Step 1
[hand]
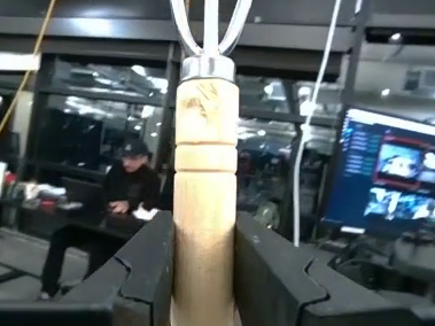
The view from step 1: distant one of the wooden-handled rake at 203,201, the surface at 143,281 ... The wooden-handled rake at 203,201.
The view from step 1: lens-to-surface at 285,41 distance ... 3.27 meters.
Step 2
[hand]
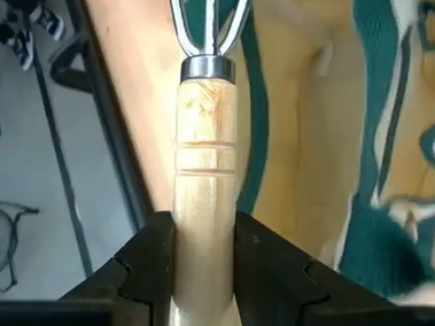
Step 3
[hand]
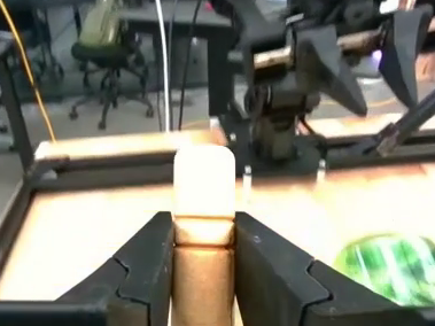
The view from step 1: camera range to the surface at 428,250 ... 0.54 meters.
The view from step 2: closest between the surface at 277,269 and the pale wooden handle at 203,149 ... The surface at 277,269.
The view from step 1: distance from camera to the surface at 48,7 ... 3.68 meters.
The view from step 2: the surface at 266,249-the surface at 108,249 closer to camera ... The surface at 266,249.
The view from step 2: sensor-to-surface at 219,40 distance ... 0.11 meters.
